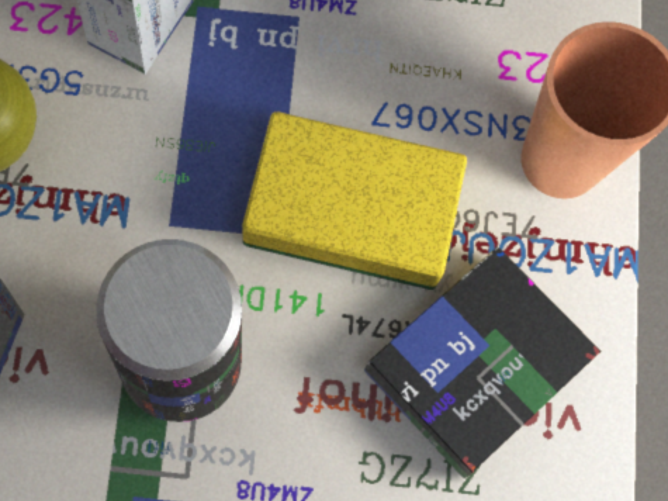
<question>How far apart, point to point, are the sponge at pixel [355, 200] and the box at pixel [481, 362] (m)? Number only.</question>
<answer>0.109</answer>
<question>Estimate the distance between the camera and the cup at pixel [604, 100]. [m] Number only.</question>
<answer>0.695</answer>
<question>How far are the point at [473, 346] and the cup at pixel [604, 100] from each other (m)? Number only.</question>
<answer>0.155</answer>
<question>Range to the box at pixel [481, 362] (m)? Number only.</question>
<answer>0.663</answer>
